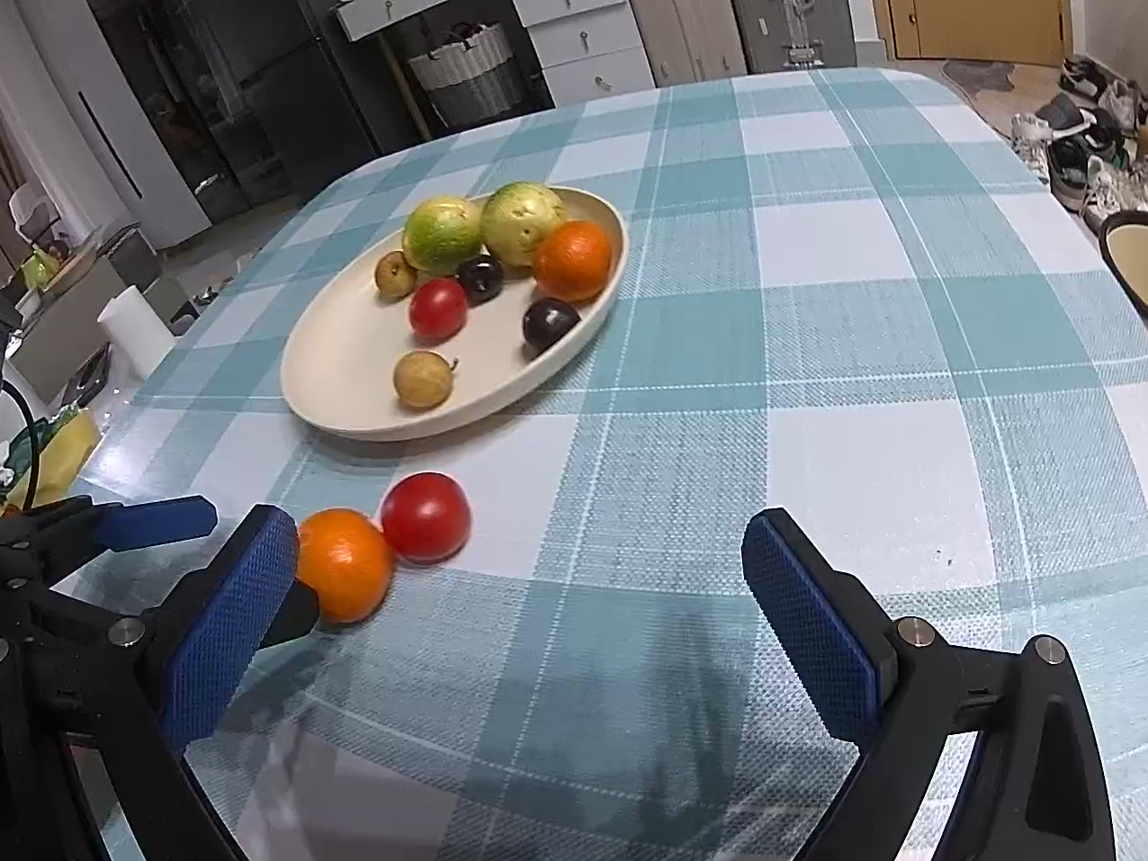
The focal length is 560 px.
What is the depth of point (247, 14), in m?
1.610
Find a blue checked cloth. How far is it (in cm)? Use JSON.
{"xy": [862, 327], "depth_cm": 19.7}
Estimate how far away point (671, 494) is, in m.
0.179
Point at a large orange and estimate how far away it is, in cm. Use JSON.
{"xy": [347, 563], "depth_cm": 16.7}
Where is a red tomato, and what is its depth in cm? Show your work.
Pixel: (427, 510)
Endpoints: (405, 478), (445, 558)
Span in the image = √((445 - 405)² + (558 - 478)²) = 89 px
Actual span ≈ 3.1 cm
Distance from the camera = focal length × actual span / span in the image = 560 × 3.1 / 89 = 19.5 cm
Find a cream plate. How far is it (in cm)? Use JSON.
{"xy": [347, 344], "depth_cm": 31.9}
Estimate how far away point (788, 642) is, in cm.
8.5
